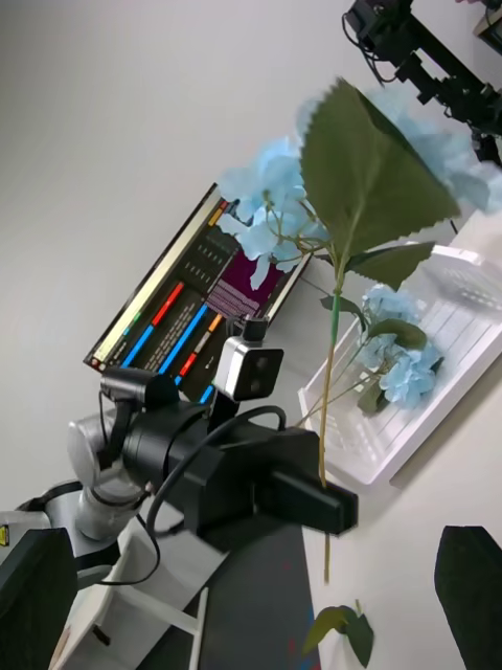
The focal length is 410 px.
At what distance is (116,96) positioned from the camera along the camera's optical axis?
2.146 metres

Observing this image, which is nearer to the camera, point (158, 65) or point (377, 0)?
point (377, 0)

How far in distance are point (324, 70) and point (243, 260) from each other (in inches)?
41.99

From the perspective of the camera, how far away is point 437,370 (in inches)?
26.01

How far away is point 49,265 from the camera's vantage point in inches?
87.99

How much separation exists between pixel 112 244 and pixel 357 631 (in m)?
2.125

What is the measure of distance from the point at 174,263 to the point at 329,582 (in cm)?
169.1

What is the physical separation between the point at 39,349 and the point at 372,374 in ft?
6.660

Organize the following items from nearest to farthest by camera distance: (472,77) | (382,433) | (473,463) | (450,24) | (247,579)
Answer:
(473,463) < (382,433) < (472,77) < (450,24) < (247,579)

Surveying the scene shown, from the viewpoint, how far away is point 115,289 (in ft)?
7.441

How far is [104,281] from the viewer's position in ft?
7.416

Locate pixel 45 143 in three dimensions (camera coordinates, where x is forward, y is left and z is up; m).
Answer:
(2.167, 1.065, 1.025)

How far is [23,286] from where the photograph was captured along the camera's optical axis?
87.98 inches

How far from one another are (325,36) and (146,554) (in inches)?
132.98

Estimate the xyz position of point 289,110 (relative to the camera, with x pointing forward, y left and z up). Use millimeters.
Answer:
(2141, -228, 1185)

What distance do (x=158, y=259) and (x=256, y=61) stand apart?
1.148 meters

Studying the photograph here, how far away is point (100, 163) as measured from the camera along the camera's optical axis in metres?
2.191

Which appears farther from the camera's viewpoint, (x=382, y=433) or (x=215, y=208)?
(x=215, y=208)

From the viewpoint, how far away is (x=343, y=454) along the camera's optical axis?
663 mm

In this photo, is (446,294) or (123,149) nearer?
(446,294)

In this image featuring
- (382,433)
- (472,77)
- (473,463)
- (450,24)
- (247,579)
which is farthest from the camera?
(247,579)

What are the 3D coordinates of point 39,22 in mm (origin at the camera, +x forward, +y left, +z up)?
(2083, 1057, 1607)

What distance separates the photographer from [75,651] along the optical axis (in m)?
2.876
